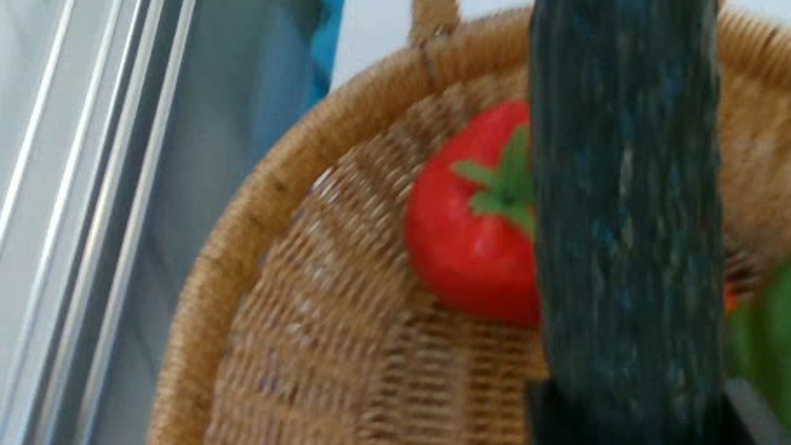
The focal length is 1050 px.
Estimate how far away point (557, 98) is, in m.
0.159
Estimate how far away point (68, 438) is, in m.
0.501
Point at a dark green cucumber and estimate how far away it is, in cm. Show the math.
Location: (626, 160)
Edges: (537, 225), (719, 217)
Size in pixels = sqrt((719 - 537)**2 + (225 - 217)**2) = 182 px
True size ~ 2.8 cm
Depth = focal length * true size / size in pixels = 1050 * 2.8 / 182 = 16.2 cm
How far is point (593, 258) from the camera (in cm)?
15.9
